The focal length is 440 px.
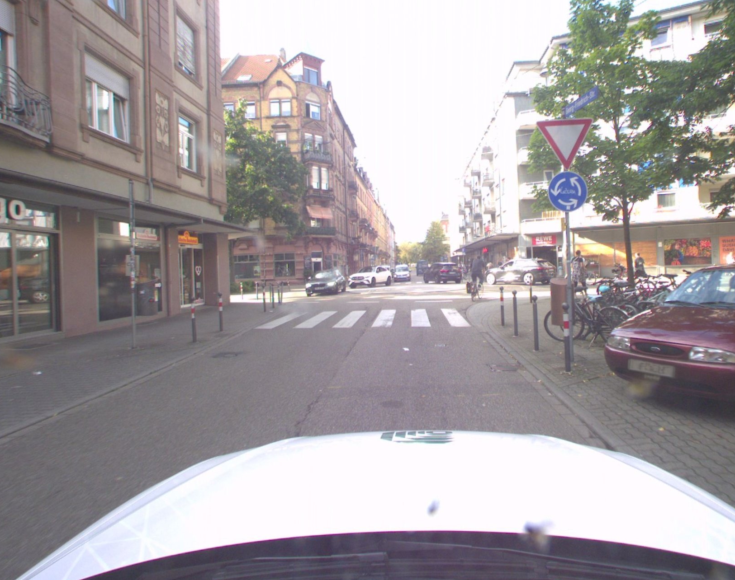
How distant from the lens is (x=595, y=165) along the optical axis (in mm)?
13544

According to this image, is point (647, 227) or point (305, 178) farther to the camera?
point (305, 178)

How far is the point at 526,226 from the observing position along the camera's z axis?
1275 inches

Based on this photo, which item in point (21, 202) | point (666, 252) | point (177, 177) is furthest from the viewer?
point (666, 252)

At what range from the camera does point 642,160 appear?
420 inches

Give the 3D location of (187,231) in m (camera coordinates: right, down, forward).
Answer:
(-6.63, -2.23, 17.13)

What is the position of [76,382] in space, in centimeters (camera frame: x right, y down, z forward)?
(-397, 124, 660)

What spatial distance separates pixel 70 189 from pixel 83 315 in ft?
10.9

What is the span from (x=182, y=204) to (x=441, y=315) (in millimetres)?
9850

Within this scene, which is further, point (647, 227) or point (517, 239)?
point (517, 239)

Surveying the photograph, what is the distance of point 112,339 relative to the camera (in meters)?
10.3

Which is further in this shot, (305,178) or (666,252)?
(305,178)

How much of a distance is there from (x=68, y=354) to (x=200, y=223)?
6.85 m

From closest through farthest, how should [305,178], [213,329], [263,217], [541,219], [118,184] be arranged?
[213,329] < [118,184] < [541,219] < [263,217] < [305,178]

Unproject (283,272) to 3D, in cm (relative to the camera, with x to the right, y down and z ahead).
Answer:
(-740, -167, 4121)

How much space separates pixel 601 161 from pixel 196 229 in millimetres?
14292

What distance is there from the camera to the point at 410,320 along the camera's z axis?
1192cm

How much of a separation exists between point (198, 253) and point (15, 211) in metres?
9.24

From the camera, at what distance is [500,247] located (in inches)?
1629

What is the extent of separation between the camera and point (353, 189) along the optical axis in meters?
54.8

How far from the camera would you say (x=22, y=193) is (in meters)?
8.92

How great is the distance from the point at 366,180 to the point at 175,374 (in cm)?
7264

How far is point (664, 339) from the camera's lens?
4061 mm
